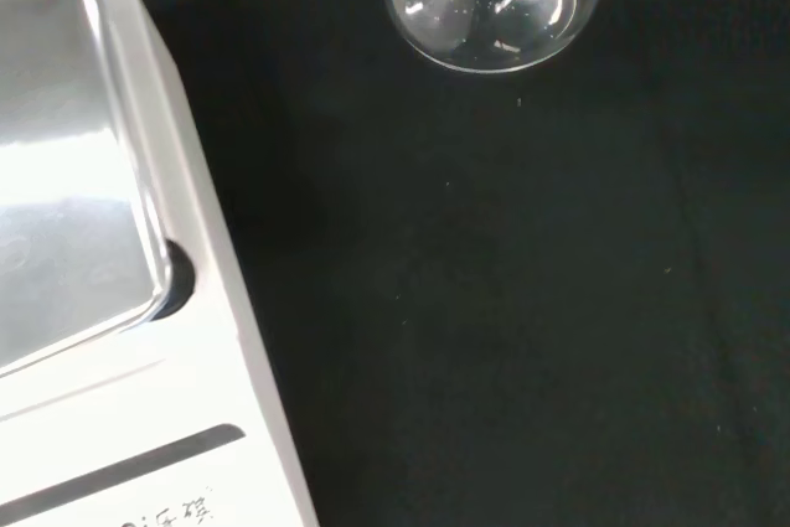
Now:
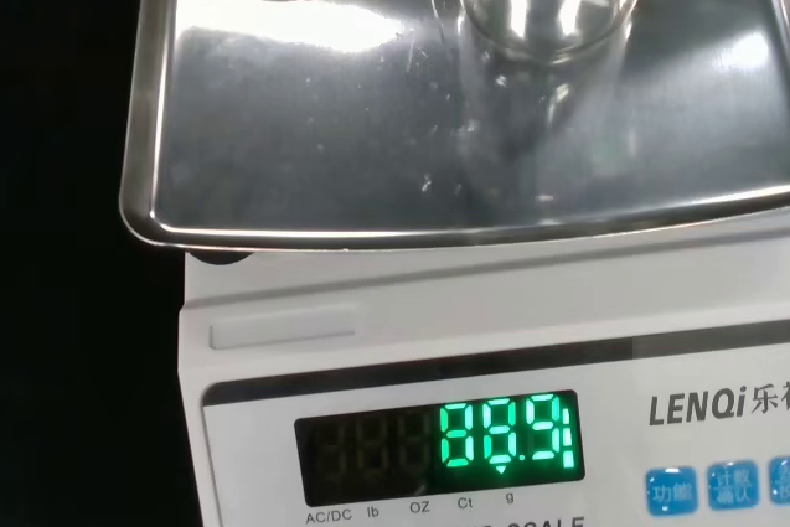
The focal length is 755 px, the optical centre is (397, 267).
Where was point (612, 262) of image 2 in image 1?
[17, 424]
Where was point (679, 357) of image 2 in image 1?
[82, 503]
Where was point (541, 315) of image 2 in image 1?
out of view
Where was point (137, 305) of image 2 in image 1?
out of view
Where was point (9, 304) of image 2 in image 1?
out of view
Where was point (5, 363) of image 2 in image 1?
out of view
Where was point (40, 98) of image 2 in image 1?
out of view
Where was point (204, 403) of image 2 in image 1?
out of view
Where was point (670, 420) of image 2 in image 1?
out of view
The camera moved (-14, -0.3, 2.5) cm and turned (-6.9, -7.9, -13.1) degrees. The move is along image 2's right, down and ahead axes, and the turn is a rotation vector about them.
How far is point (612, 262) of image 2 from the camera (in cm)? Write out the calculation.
Same point in image 1: (17, 424)
Lens distortion: small
Without the rotation = (17, 424) rotated by (6.9, 7.9, 13.1) degrees = (129, 253)
Disparity in x = 129 - 612 = -483 px
Pixels from centre = 129 - 397 = -268 px
Depth = (focal length × move right - pixels from centre × move ahead) / disparity = (755 × (-14) - (-268) × 2.5) / (-483) = (-10570 - (-670)) / (-483) = -9900 / (-483) = 20.5 cm
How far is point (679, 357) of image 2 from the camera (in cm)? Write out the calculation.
Same point in image 1: (82, 503)
Lens distortion: small
Without the rotation = (82, 503) rotated by (6.9, 7.9, 13.1) degrees = (172, 338)
Disparity in x = 172 - 679 = -507 px
Pixels from centre = 172 - 397 = -225 px
Depth = (focal length × move right - pixels from centre × move ahead) / disparity = (755 × (-14) - (-225) × 2.5) / (-507) = (-10570 - (-562.5)) / (-507) = -10007.5 / (-507) = 19.7 cm
